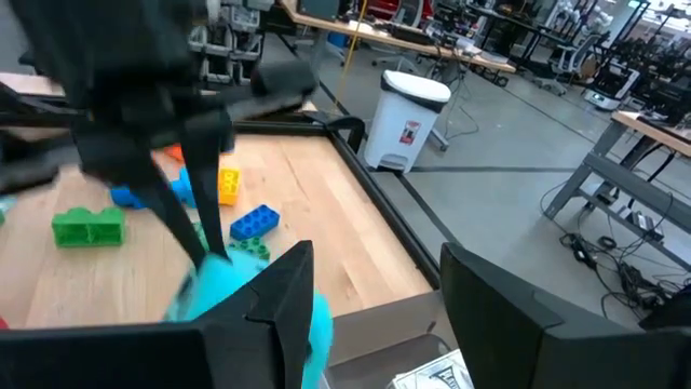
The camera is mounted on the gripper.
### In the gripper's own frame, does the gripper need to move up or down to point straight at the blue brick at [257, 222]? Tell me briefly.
You'd move down.

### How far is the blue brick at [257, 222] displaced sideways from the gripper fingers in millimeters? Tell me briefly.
From here, 131mm left.

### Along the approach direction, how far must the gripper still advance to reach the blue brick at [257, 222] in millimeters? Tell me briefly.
Something like 328mm.

